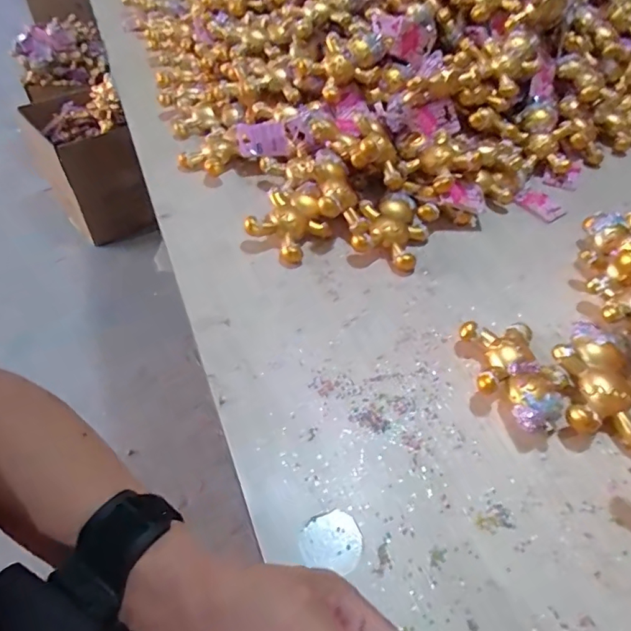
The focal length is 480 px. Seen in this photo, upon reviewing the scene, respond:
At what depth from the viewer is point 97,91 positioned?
1.368 m

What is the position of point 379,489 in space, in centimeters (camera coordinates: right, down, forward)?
(4.9, 13.3, 36.7)

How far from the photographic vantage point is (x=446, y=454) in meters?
0.388

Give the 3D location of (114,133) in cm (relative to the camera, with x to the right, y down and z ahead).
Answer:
(-55.9, -50.7, 133.4)

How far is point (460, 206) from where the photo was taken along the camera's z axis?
572mm

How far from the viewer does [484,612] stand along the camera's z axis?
31.6 centimetres

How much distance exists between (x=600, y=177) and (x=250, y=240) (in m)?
0.521

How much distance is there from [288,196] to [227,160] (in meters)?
0.123

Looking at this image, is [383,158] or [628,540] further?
[383,158]

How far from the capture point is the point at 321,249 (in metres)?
0.548

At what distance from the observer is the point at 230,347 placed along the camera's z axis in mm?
450

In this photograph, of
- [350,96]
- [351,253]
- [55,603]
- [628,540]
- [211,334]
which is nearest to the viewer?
[55,603]

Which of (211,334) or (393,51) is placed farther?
(393,51)

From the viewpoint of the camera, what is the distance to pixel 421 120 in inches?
25.17

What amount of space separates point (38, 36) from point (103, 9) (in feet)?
2.264

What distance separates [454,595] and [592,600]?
94mm

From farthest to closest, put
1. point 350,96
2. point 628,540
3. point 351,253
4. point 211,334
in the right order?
point 350,96, point 351,253, point 211,334, point 628,540

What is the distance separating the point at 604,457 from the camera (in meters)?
0.392

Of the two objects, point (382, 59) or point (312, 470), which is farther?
point (382, 59)

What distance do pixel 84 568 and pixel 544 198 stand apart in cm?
63.0

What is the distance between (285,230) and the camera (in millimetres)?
535

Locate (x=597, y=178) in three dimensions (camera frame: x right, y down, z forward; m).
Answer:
(0.409, -0.200, 0.689)

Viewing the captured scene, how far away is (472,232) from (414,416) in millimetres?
276
